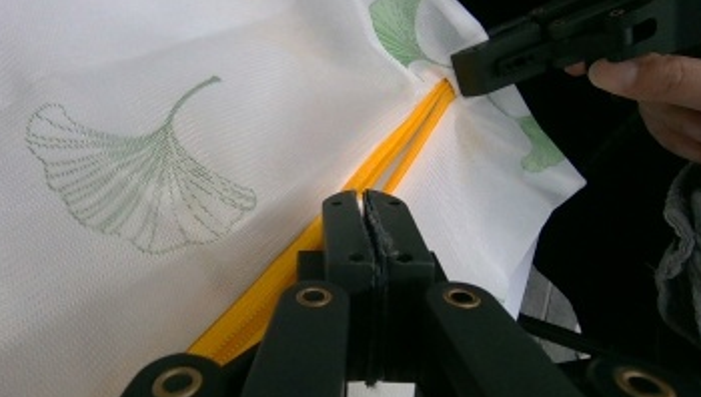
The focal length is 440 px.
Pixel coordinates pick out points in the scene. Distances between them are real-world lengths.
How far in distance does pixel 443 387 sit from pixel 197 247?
0.082m

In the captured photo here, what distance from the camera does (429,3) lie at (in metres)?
0.229

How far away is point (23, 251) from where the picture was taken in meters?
0.097

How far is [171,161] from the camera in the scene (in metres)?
0.131

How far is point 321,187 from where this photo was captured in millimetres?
163

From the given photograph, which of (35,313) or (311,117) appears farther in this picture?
(311,117)

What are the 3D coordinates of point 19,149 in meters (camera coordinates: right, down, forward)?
(-0.085, -0.013, 0.106)

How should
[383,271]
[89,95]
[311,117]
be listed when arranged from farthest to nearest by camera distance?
1. [311,117]
2. [89,95]
3. [383,271]

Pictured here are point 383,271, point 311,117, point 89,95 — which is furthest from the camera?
point 311,117

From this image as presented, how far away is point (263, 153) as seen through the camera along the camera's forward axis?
153mm

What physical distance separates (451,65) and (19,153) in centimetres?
19.1

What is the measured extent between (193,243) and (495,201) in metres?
0.153

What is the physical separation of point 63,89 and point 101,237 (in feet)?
0.153

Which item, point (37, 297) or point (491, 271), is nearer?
point (37, 297)

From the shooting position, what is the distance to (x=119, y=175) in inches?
4.70

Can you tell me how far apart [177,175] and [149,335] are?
5.6cm

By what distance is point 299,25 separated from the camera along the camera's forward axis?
196 mm

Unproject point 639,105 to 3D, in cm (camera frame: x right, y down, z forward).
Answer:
(15.3, -4.9, 23.9)

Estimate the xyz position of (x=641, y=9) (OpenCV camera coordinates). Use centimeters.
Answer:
(11.5, -7.5, 17.9)

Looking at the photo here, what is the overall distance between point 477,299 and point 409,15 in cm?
18.8

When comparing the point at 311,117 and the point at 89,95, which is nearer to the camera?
the point at 89,95

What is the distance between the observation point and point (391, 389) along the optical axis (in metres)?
0.137

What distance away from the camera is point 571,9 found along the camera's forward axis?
20.9 cm
